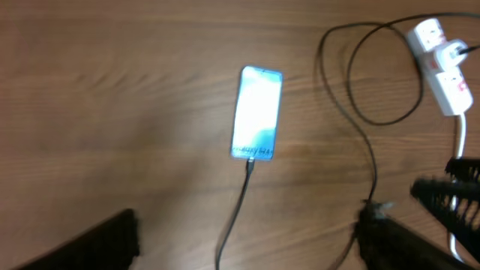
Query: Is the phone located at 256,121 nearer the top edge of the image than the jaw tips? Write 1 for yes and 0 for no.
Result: 1
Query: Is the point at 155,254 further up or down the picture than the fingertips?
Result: down
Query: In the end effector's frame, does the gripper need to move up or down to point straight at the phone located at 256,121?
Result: down
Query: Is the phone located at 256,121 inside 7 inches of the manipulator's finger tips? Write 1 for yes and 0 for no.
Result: 0
